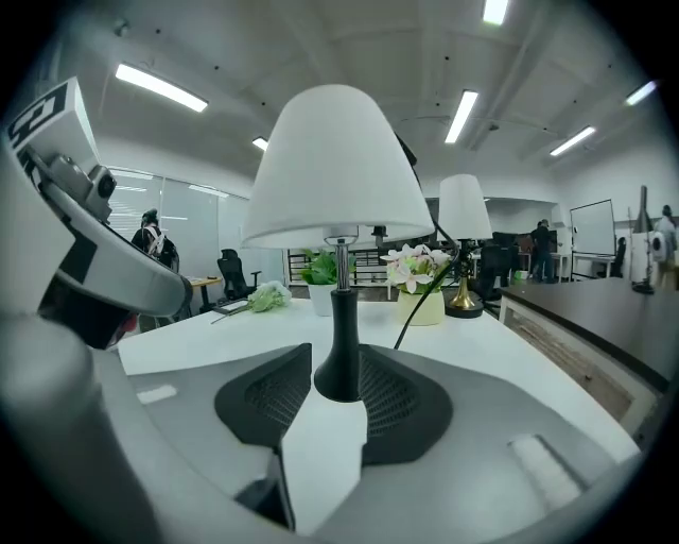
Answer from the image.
From the camera, pixel x=360, y=278 is more distant than pixel x=246, y=271 by 90 centimeters.
Pixel x=352, y=200 and pixel x=240, y=231 differ in depth, and the closer of them is pixel x=352, y=200.
The real-world distance between pixel x=467, y=146 and the lamp at x=341, y=169 is approximately 442 centimeters.
The photo places the lamp at x=341, y=169 at a depth of 10 centimeters.
Measured from the camera, pixel x=371, y=385 is 9 centimeters away.
